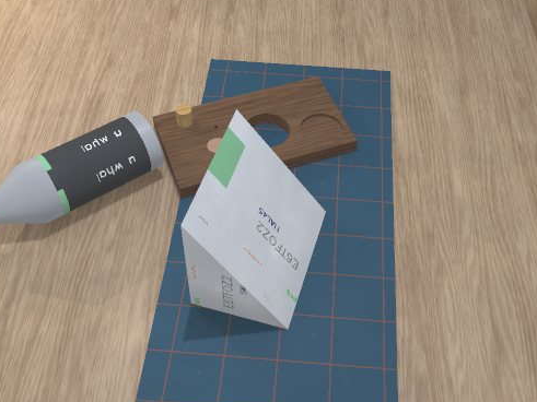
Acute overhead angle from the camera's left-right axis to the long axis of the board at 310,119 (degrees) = 20
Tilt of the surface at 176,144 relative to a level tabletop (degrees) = 0
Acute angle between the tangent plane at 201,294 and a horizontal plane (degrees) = 90
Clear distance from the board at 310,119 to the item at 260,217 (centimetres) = 1.1
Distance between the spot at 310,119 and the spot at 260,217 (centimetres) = 19.6
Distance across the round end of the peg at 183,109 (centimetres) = 1.8
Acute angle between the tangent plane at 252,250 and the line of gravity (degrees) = 38
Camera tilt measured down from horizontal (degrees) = 51
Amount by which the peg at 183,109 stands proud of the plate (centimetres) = 2.0
